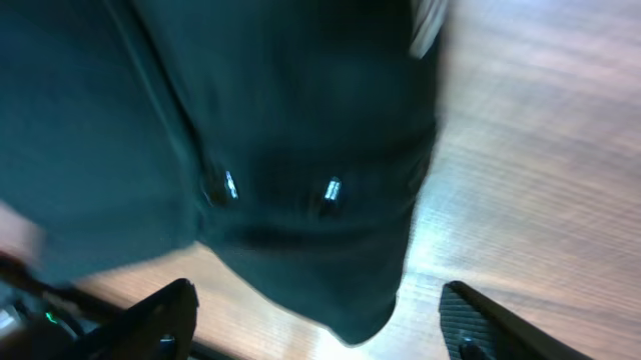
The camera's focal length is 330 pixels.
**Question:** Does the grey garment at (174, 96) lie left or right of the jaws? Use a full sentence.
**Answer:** To line up with the grey garment at (174, 96), the gripper must shift left.

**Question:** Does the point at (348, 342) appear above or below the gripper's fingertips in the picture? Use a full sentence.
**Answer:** In the picture, the point at (348, 342) is below the gripper's fingertips.

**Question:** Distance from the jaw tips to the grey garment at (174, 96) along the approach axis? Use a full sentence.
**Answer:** The along-axis distance from the fingertips to the grey garment at (174, 96) works out to 8.7 cm.

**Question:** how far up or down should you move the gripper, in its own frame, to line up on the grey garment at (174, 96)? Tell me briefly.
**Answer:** Move 4.2 cm up.

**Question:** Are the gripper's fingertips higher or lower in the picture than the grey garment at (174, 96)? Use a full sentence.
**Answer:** In the picture, the gripper's fingertips appear lower than the grey garment at (174, 96).

